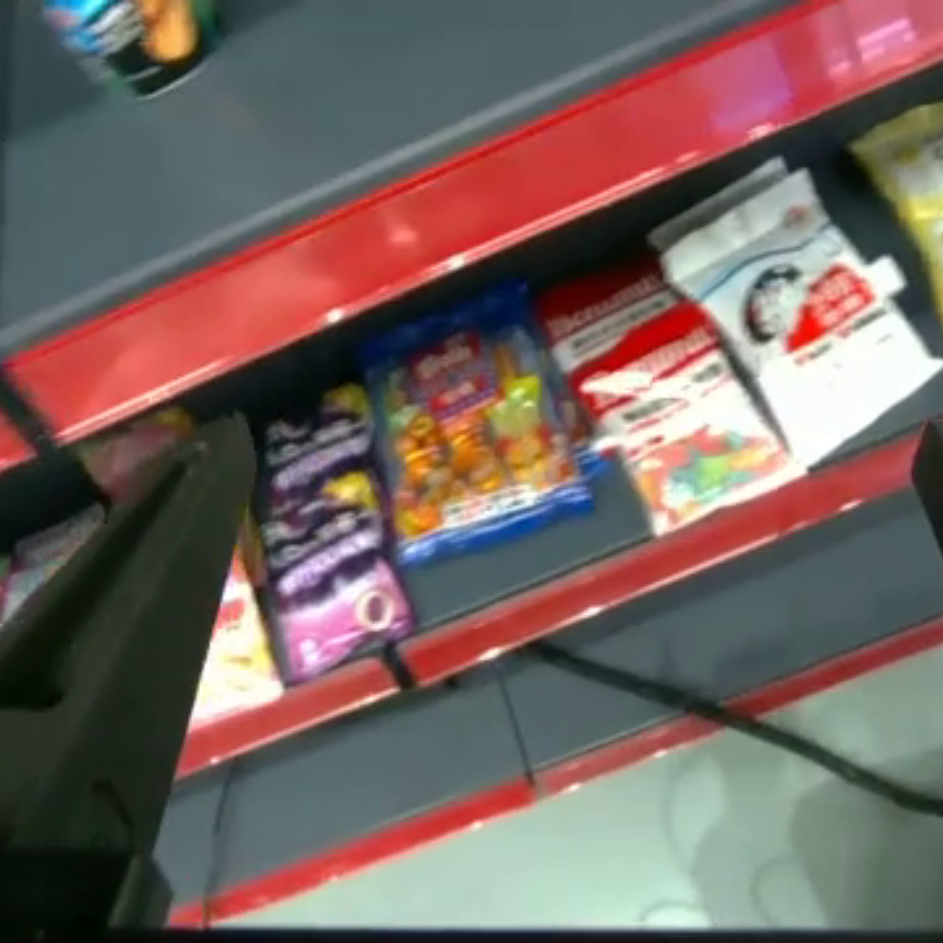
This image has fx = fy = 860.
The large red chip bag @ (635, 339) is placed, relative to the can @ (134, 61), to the right in this shot.
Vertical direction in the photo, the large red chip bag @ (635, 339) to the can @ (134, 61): up.
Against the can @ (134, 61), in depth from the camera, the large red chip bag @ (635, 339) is farther.
